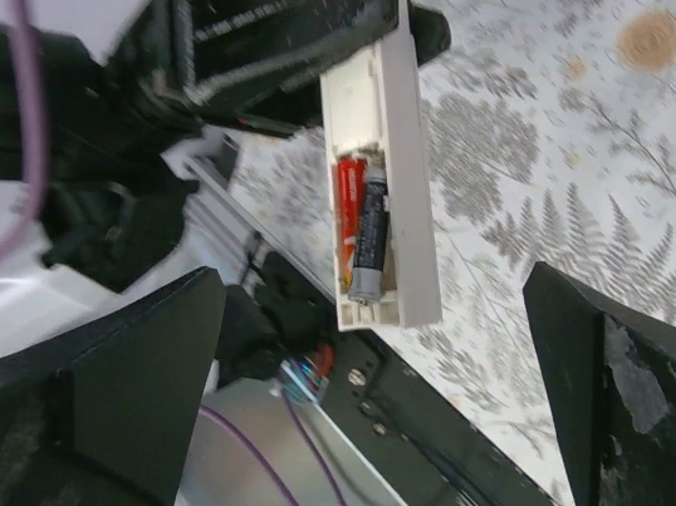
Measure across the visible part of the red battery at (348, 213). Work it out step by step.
Real size ≈ 4.4 cm
Edge pixels: (343, 290), (352, 159)
Apparent size = √((352 − 343)² + (290 − 159)²) = 131 px
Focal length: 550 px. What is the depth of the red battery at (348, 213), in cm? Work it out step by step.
Distance from the camera = focal length × real size / apparent size = 550 × 4.4 / 131 = 18.5 cm
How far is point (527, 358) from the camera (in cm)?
43.8
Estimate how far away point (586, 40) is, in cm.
39.6
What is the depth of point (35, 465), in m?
0.069
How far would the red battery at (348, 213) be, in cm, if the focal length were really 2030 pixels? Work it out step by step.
Distance from the camera = focal length × real size / apparent size = 2030 × 4.4 / 131 = 68.2 cm
